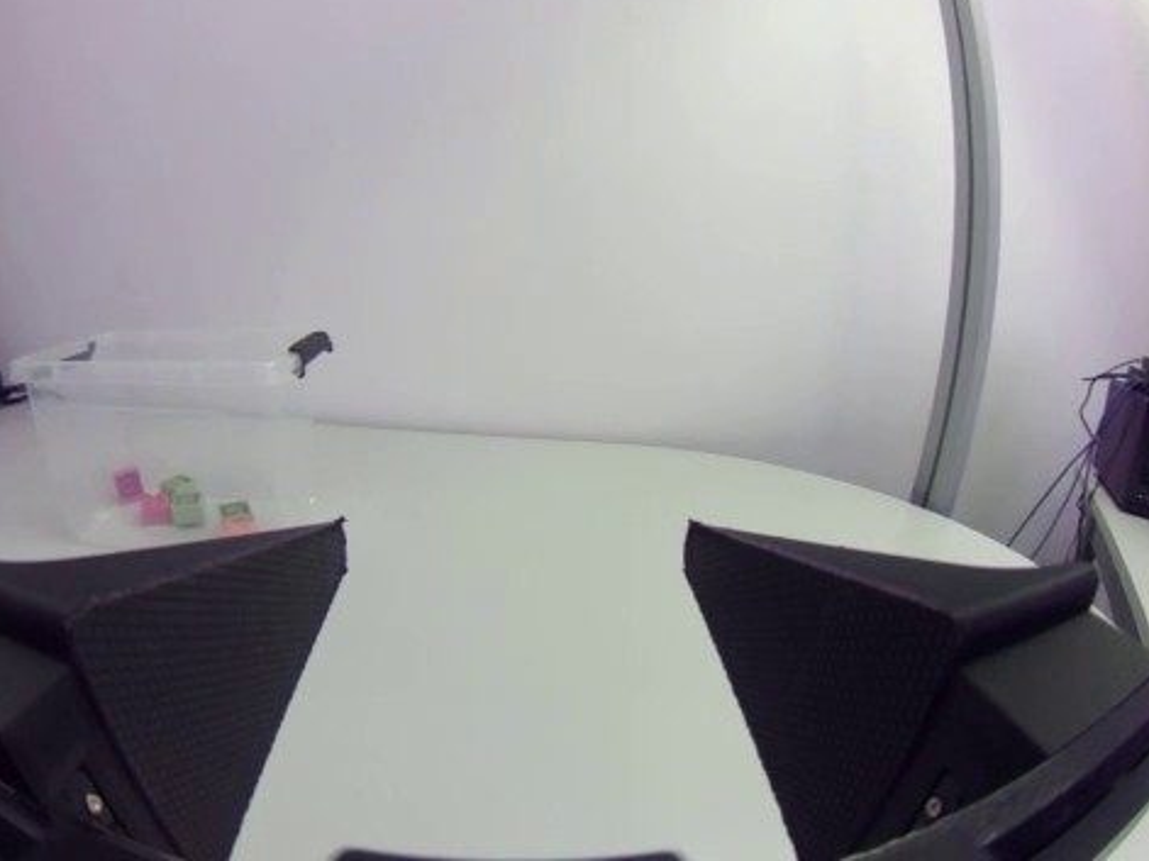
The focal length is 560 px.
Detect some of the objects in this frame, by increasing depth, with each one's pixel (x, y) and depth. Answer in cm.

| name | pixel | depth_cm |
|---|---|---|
| clear plastic bin | [115, 415] | 36.1 |
| pink cube | [128, 484] | 38.3 |
| pink cube | [154, 508] | 39.3 |
| green cube | [186, 503] | 39.5 |

